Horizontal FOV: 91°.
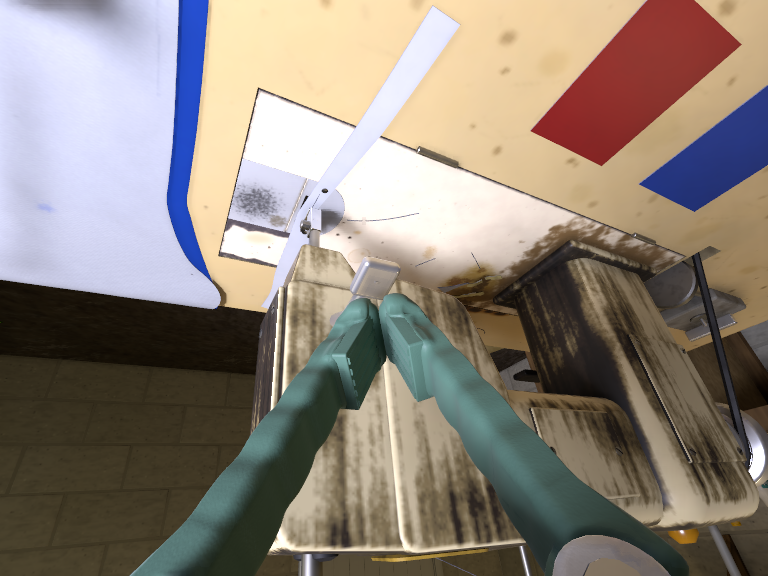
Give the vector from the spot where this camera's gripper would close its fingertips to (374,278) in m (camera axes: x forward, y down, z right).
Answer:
(0.006, -0.022, -0.004)

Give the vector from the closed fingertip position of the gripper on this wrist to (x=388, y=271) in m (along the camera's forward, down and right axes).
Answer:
(0.005, -0.025, 0.003)

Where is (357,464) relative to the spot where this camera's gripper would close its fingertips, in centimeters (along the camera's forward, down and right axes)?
(1.7, 7.2, -1.3)

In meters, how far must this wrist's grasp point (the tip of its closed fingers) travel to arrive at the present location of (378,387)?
0.062

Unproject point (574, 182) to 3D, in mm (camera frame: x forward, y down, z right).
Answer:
(321, -89, 161)

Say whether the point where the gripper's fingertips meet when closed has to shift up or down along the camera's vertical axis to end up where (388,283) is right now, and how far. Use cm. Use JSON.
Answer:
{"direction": "up", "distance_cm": 2.0}

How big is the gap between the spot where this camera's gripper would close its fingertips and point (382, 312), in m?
0.017

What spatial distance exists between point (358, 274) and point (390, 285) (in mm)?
17

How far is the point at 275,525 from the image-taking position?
0.097 metres

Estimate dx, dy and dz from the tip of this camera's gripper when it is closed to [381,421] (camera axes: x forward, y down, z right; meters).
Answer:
(0.036, 0.057, -0.001)

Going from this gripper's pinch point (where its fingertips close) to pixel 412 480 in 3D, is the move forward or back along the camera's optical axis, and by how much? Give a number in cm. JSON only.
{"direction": "forward", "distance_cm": 2.3}

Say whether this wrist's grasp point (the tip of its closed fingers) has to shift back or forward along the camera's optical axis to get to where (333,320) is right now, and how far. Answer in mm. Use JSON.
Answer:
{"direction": "forward", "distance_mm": 42}

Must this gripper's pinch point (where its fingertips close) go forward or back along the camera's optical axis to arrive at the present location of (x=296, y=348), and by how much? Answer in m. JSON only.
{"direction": "forward", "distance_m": 0.035}

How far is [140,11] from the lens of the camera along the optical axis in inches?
7.54

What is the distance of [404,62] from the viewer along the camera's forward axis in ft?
0.739

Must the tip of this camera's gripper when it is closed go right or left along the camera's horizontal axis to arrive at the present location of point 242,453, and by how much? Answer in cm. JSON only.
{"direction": "left", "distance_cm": 3.7}

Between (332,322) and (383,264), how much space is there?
0.194 ft

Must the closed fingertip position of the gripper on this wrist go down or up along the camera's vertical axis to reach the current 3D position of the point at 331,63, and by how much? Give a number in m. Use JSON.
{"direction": "up", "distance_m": 0.149}

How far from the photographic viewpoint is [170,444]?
216.1 cm
